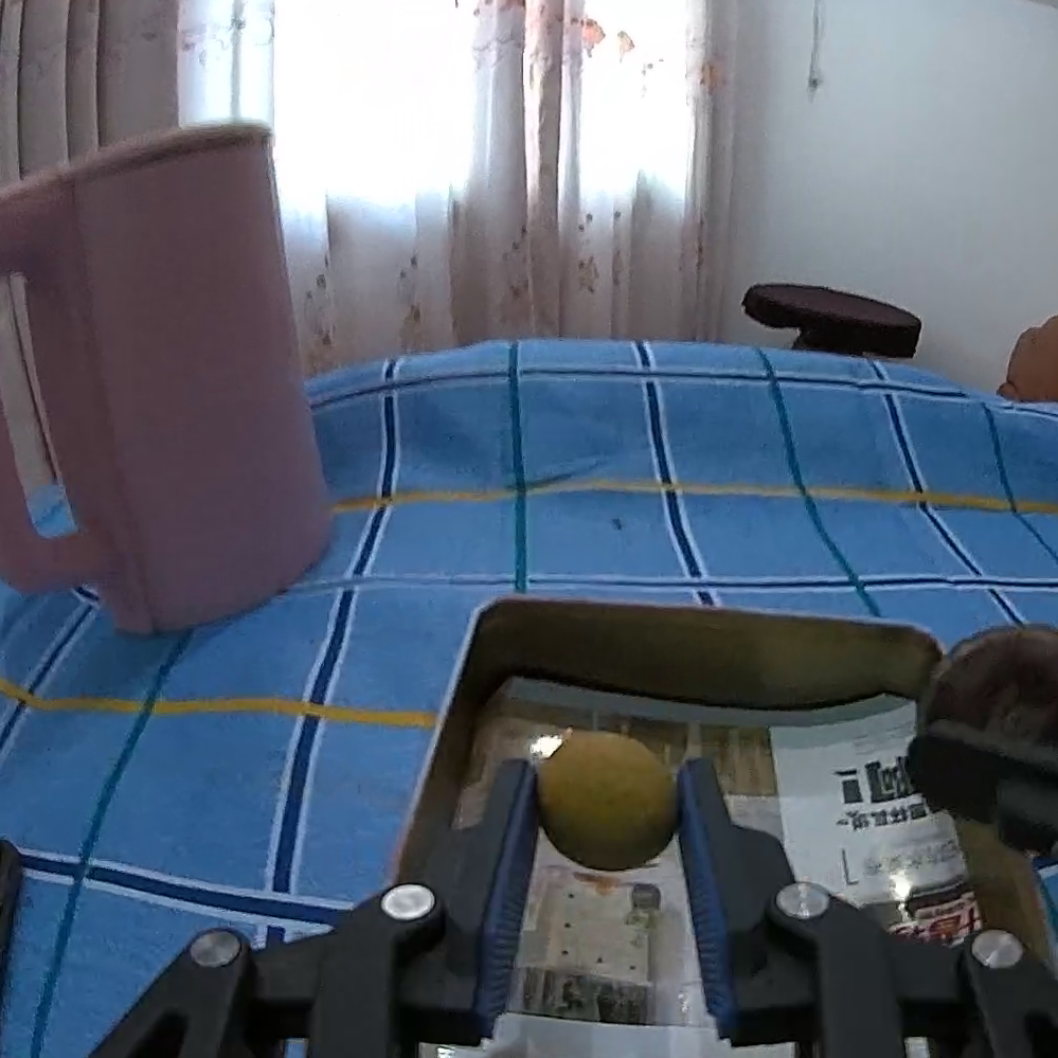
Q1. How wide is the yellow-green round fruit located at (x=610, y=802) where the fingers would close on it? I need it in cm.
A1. About 2.4cm.

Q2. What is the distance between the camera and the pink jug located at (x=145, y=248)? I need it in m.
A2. About 0.165m.

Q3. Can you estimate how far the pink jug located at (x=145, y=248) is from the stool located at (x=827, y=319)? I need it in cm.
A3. About 198.9cm.

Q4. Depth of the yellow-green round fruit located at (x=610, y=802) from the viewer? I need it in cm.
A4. About 10.8cm.

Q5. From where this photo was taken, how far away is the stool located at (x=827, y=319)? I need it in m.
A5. About 1.778m.

